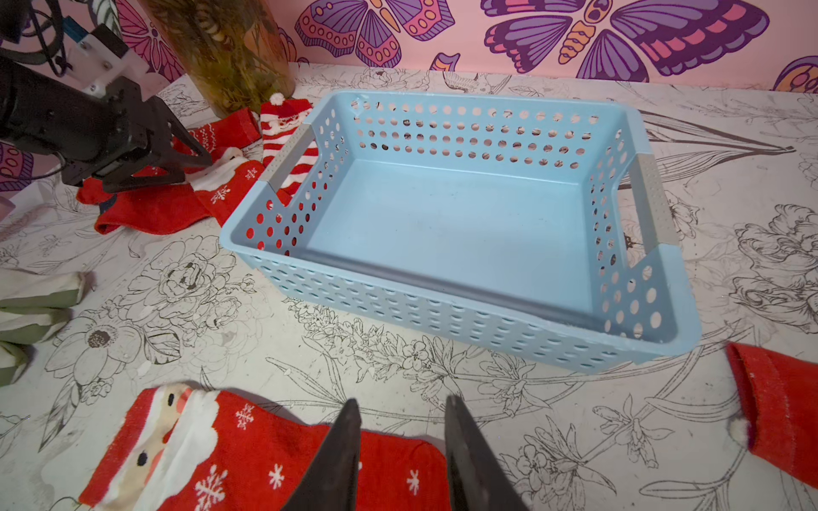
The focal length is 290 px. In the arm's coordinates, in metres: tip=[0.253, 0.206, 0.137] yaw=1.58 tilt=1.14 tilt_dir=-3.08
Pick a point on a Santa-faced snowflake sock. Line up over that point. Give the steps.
Santa-faced snowflake sock: pixel (231, 458)
Going straight down, the gripper lands at: (425, 455)
Error right in the image ≈ -0.132 m
Error up in the image ≈ -0.002 m
Image right, in the arm's axes = (cos(yaw), sin(yaw)) = (cos(1.58), sin(1.58)) = (-0.009, 1.000)
Image up, in the arm's axes = (-sin(yaw), cos(yaw)) = (-1.000, -0.009)
Move = error right × image right + error up × image up = -0.132 × (-0.009, 1.000) + (-0.002) × (-1.000, -0.009) = (0.003, -0.132) m
Goal = tip + move = (0.253, 0.206) + (0.003, -0.132) = (0.256, 0.074) m
Distance to move = √(0.003² + (-0.132)²) = 0.132 m
Lined up before moving (within 0.02 m)? 0.132 ≥ 0.02, so no
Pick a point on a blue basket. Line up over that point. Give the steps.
Blue basket: pixel (447, 228)
Going straight down, the gripper lands at: (425, 455)
Error right in the image ≈ 0.032 m
Error up in the image ≈ 0.182 m
Image right, in the arm's axes = (cos(yaw), sin(yaw)) = (cos(1.58), sin(1.58)) = (-0.009, 1.000)
Image up, in the arm's axes = (-sin(yaw), cos(yaw)) = (-1.000, -0.009)
Move = error right × image right + error up × image up = 0.032 × (-0.009, 1.000) + 0.182 × (-1.000, -0.009) = (-0.182, 0.030) m
Goal = tip + move = (0.253, 0.206) + (-0.182, 0.030) = (0.071, 0.236) m
Distance to move = √((-0.182)² + 0.030²) = 0.184 m
Lined up before moving (within 0.02 m)? 0.184 ≥ 0.02, so no
